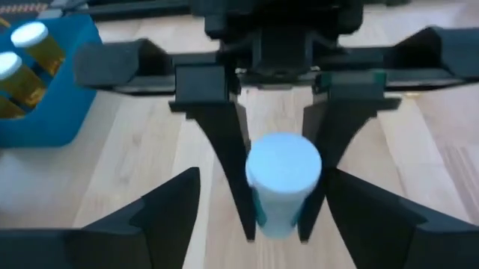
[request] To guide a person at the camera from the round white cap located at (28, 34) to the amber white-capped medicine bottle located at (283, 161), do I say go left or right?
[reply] right
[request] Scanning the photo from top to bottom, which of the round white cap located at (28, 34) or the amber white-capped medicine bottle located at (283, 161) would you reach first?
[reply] the round white cap
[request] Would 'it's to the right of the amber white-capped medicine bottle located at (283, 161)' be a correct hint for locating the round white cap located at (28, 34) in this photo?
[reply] no
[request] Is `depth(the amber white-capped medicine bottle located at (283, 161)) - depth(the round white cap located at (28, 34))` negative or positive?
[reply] negative
